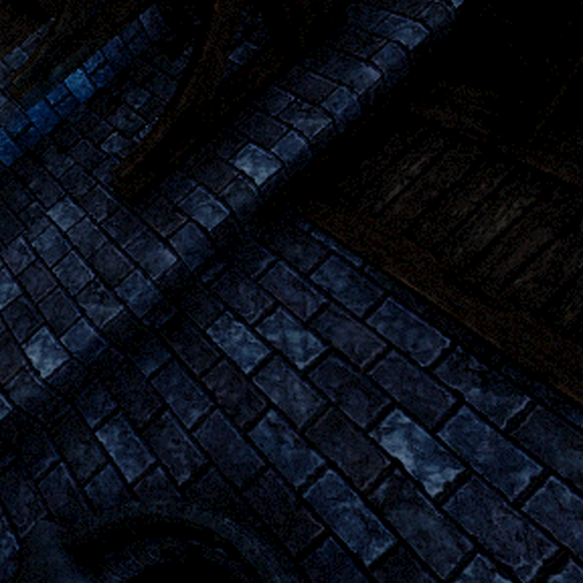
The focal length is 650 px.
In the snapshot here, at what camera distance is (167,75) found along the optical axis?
455cm

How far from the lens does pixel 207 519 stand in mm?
2559

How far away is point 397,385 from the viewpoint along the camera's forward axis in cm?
295

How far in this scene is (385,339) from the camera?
3074 millimetres

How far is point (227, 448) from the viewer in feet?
9.79

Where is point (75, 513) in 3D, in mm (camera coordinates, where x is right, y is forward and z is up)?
(-1028, 2995, -1037)

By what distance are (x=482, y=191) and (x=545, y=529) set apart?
152 centimetres

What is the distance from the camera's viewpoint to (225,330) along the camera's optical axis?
3303 millimetres

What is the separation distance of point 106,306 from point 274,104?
148 cm

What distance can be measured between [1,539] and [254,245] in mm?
1950

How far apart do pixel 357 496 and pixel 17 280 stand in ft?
6.99

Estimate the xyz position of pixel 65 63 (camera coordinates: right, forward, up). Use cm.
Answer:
(-165, 440, 168)

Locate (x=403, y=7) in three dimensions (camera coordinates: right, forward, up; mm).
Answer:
(608, 3763, 1629)

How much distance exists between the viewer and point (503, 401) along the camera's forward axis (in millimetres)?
2818

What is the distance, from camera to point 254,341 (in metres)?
3.23

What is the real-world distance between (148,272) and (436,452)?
1558 mm

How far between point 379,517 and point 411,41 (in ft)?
8.04

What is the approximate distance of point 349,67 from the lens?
3.63 meters
